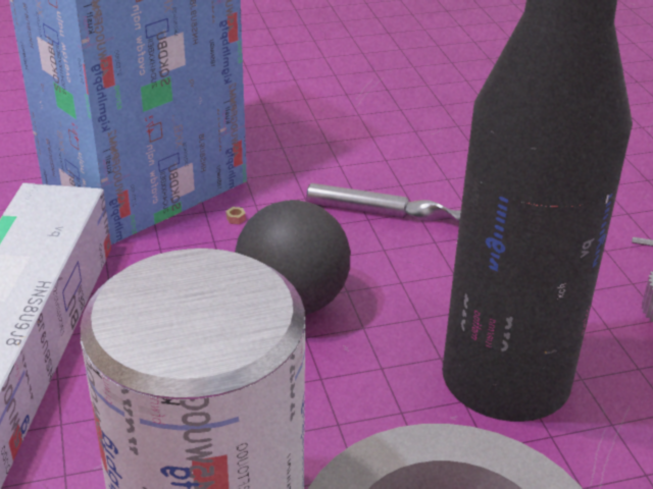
Which is nearest the camera out of the ball located at [300, 249] and the point at [214, 264]? Format: JSON
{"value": "point at [214, 264]"}
Depth to the point at [26, 179], please. Report lengths in centimeters. Format: JSON
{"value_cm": 59.0}
Give me the range from the camera to the point at [211, 236]. Report lengths in centimeters. Format: JSON
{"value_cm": 54.8}
